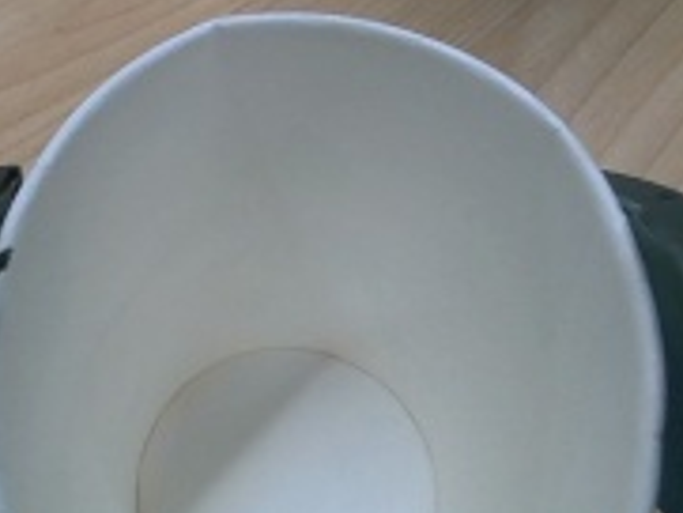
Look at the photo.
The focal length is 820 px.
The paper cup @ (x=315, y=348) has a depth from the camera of 143 millimeters.
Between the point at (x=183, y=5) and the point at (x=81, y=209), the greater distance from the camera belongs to the point at (x=183, y=5).
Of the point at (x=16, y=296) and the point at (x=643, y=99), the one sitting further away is the point at (x=643, y=99).
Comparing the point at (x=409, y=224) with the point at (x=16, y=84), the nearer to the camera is the point at (x=409, y=224).
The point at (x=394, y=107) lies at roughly 101 millimeters from the camera.
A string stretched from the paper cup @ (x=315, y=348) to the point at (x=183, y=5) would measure 111 millimeters.
